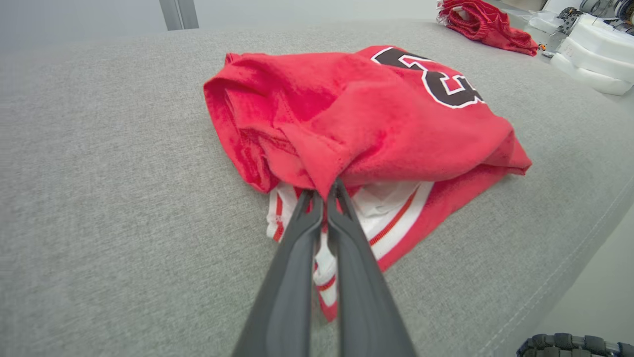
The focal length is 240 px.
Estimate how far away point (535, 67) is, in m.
0.386
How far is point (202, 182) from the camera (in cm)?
15.2
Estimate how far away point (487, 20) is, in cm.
40.0
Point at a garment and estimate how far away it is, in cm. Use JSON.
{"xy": [368, 117], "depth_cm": 11.7}
